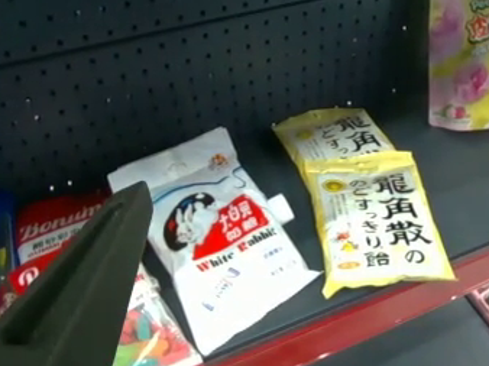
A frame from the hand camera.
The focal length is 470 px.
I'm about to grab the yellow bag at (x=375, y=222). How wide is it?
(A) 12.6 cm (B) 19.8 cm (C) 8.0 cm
A
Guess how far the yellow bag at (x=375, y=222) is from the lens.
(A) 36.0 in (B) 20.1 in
B
